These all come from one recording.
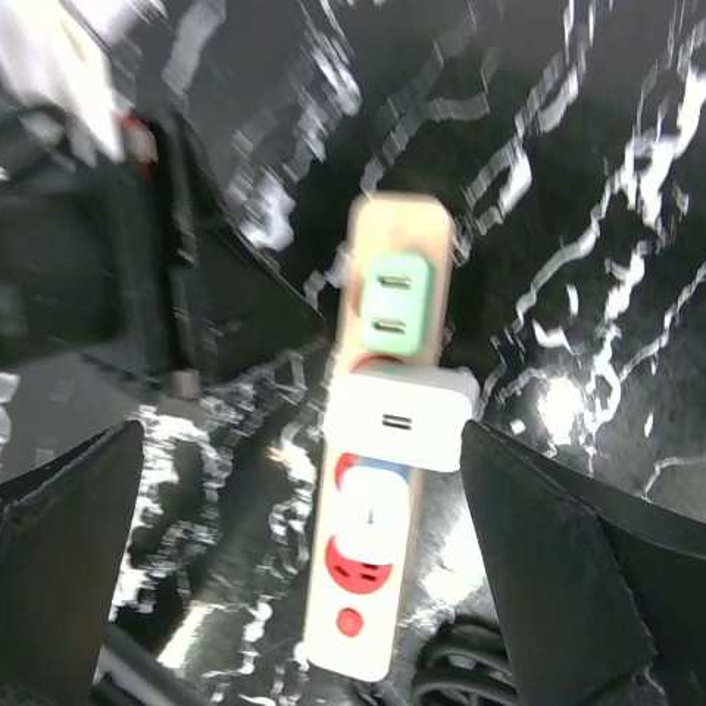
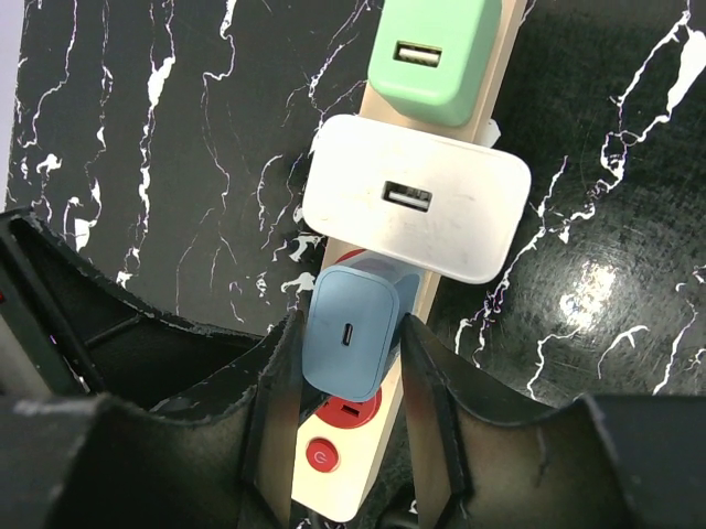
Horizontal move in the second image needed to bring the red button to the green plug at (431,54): right.
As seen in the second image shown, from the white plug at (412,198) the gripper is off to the left.
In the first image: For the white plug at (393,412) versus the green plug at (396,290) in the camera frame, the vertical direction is down.
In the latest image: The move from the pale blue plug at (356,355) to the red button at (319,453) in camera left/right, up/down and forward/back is 2 centimetres to the left, 6 centimetres down and 6 centimetres forward.
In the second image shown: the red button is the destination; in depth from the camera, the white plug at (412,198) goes farther
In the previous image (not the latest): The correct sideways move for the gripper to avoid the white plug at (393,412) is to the left.
